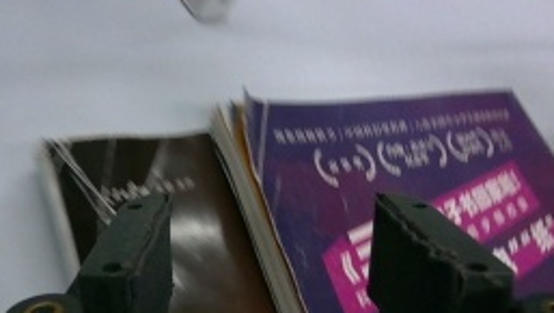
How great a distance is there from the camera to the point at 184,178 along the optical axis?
15.4cm

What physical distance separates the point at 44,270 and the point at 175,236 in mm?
39

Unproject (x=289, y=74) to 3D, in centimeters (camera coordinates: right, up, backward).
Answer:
(0.5, 3.7, -21.8)

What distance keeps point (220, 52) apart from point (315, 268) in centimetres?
10.6

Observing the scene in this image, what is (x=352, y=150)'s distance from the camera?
179 mm

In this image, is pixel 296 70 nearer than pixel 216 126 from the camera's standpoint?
No

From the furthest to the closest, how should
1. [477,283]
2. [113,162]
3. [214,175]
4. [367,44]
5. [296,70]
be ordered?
[367,44] → [296,70] → [214,175] → [113,162] → [477,283]

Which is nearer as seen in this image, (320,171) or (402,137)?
(320,171)

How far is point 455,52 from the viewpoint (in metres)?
0.30

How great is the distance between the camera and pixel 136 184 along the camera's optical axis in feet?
0.47

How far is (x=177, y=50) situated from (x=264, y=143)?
2.49 inches

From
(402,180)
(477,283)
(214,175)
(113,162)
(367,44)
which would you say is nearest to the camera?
(477,283)

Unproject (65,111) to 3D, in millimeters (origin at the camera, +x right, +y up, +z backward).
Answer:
(-72, 16, -155)

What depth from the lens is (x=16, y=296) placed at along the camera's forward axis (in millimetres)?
119

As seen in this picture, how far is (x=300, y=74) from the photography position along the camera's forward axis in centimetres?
22.1

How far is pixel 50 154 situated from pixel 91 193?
0.052 ft

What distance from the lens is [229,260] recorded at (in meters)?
0.15

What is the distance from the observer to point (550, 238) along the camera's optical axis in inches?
8.29

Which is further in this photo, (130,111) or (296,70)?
(296,70)

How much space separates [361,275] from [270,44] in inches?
4.65

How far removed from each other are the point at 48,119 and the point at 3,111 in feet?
0.05

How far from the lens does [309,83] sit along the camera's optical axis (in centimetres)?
22.1

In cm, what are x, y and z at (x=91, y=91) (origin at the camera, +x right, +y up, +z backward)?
(-6.6, 2.3, -16.4)
